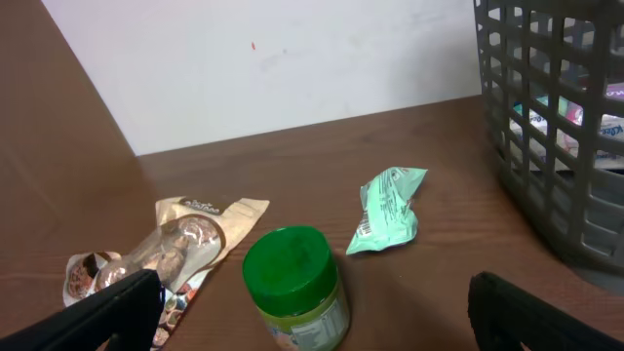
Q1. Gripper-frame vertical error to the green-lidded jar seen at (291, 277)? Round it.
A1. 8 centimeters down.

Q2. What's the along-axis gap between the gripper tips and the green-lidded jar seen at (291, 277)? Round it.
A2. 9 centimeters.

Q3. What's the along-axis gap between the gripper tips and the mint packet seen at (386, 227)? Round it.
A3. 17 centimeters.

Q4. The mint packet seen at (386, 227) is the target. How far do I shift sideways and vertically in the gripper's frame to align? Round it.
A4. 7 centimeters to the right, 10 centimeters down.

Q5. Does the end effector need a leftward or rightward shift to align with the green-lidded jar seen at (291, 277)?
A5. Left.

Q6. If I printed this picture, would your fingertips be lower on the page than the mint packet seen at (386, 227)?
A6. Yes.

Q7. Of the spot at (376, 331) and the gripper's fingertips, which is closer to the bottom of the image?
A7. The spot at (376, 331).

